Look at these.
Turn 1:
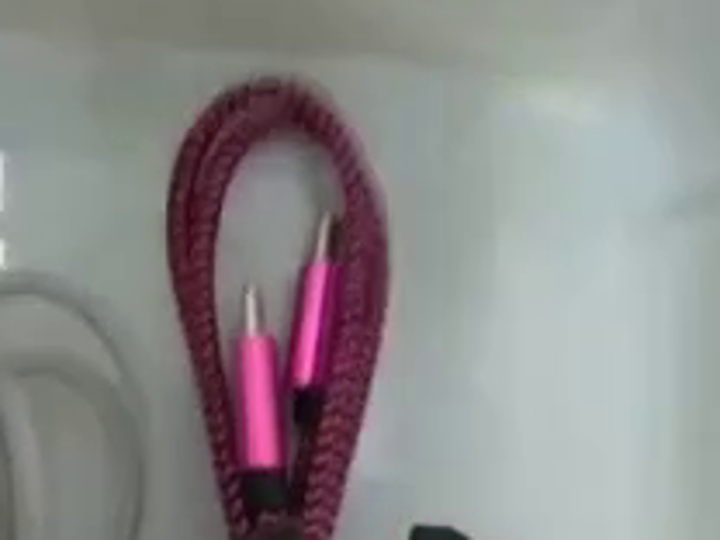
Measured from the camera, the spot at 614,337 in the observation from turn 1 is 154 millimeters away.
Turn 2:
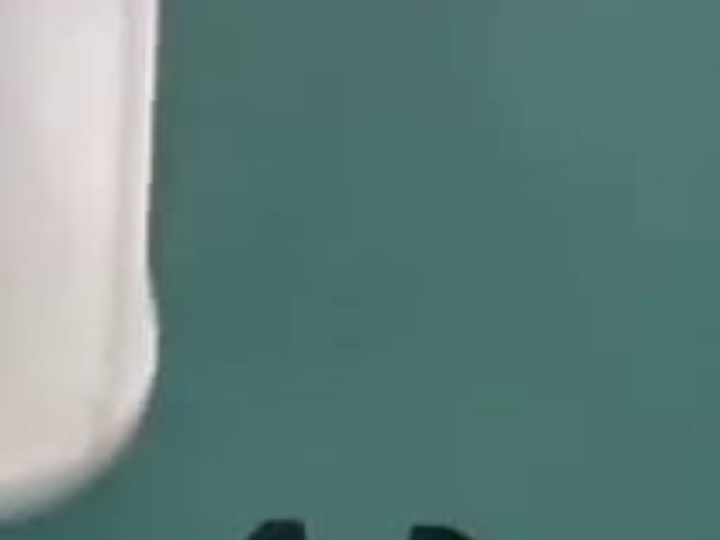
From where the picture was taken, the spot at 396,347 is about 237 millimeters away.
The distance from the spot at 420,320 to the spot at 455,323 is 8 millimeters.
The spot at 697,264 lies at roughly 257 millimeters from the camera.
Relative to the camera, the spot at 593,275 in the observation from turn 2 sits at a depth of 251 millimeters.
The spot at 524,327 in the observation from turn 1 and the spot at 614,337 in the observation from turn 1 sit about 12 millimeters from each other.
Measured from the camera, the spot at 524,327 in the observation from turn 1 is 154 millimeters away.
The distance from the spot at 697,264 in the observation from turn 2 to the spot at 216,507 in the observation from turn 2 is 120 millimeters.
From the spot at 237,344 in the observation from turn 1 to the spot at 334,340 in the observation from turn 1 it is 13 millimeters.
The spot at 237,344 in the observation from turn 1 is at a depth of 145 millimeters.
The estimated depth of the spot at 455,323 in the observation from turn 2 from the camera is 241 millimeters.
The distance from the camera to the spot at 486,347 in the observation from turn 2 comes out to 242 millimeters.
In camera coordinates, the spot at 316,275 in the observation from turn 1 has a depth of 149 millimeters.
